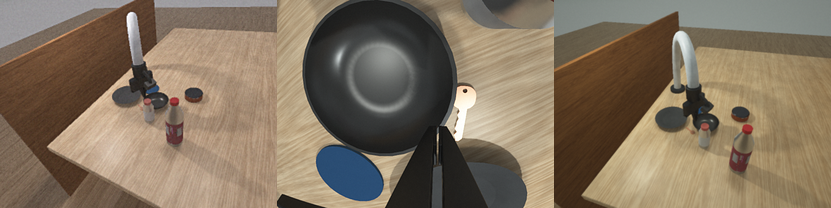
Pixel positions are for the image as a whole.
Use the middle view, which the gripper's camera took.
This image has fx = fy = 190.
Input: Where is the coaster left-right relative to the gripper fingers, and how far? Use cm.
Output: Left: 10.3 cm
Input: If I want the fingers aimed exactly at the plate at x=490, y=185, how do I shift them without going forward? Use cm.
Output: Right: 6.1 cm; down: 10.5 cm
Input: Report the distance the key lies ahead of the fingertips along the gripper's heading. Use cm.
Output: 5.5 cm
Input: How far left or right of the fingertips is the key? Use cm.
Output: Right: 2.1 cm
Input: Need the left-right offset of the bowl at x=379, y=75 wrt the fingertips. Use cm.
Output: Left: 4.9 cm
